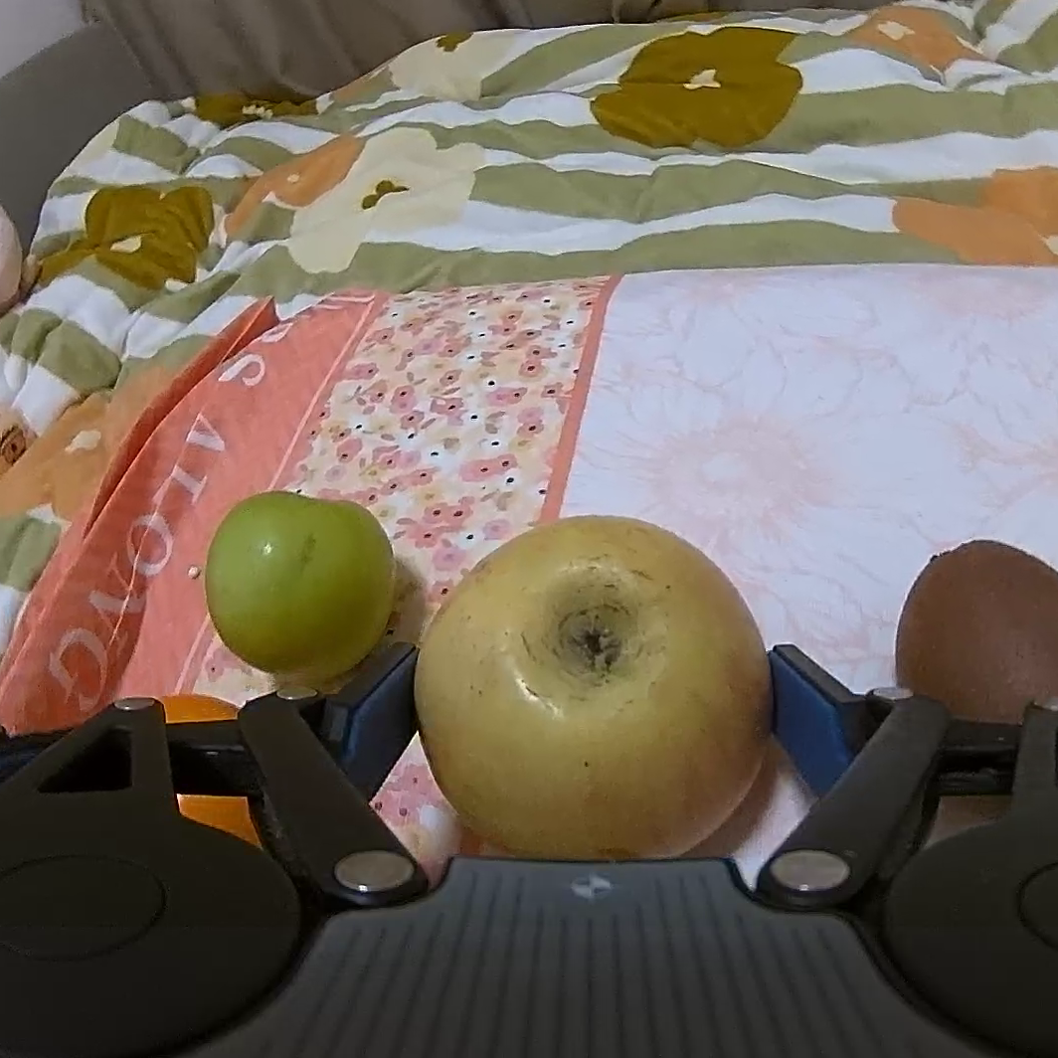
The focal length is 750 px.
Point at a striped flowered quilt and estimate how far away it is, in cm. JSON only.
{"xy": [678, 128], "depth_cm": 74.8}
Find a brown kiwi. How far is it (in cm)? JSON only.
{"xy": [1016, 640], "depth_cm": 12.7}
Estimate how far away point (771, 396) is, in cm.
22.9
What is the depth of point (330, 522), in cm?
17.9
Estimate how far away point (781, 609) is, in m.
0.182
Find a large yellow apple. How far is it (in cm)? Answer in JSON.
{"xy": [594, 685], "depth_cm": 10.8}
